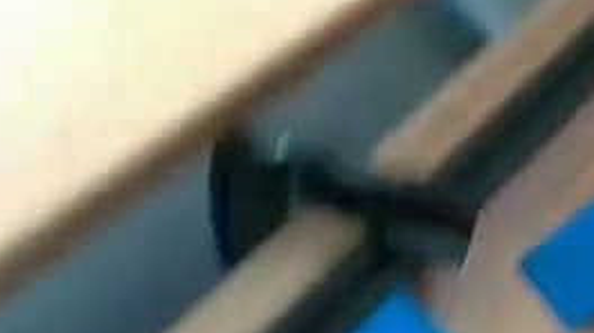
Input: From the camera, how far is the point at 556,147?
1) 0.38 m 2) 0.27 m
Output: 2
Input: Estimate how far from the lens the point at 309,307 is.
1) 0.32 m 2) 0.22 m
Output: 2
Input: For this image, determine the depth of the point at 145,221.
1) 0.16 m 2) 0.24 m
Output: 2
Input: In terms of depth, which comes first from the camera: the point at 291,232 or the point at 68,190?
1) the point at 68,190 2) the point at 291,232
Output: 1
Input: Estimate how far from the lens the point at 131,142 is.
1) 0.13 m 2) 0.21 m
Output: 2
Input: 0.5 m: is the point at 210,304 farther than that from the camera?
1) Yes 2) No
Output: 2
